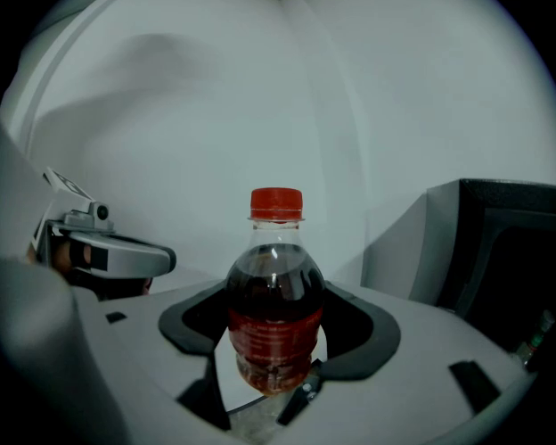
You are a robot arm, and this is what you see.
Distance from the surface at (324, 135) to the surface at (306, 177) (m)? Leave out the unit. 0.185
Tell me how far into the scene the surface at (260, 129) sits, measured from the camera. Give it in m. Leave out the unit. 0.316
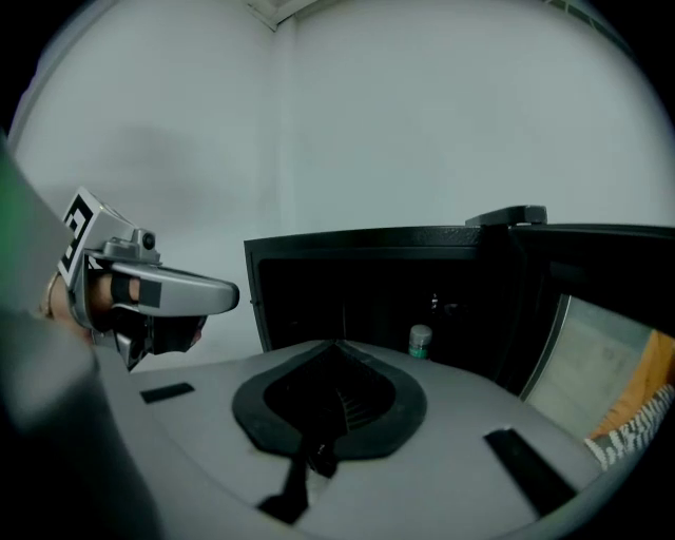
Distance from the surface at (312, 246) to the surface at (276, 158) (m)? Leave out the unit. 0.581
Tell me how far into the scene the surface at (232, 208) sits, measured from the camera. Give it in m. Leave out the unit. 0.533
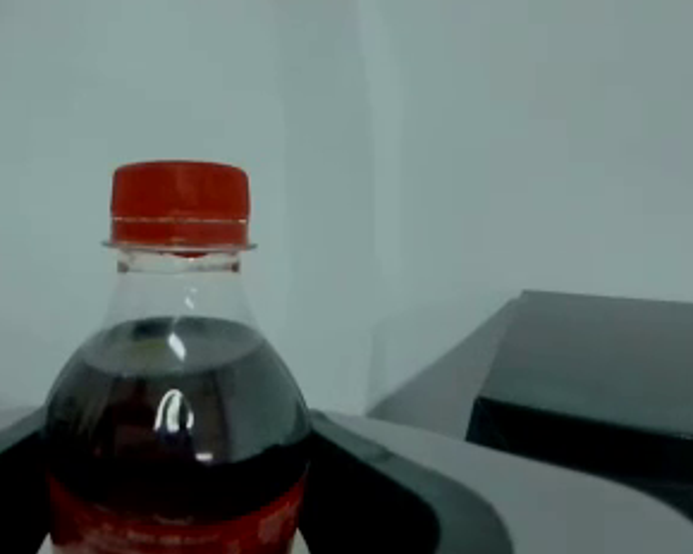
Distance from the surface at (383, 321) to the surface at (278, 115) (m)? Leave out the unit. 0.346
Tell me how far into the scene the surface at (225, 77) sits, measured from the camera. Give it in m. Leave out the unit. 0.435
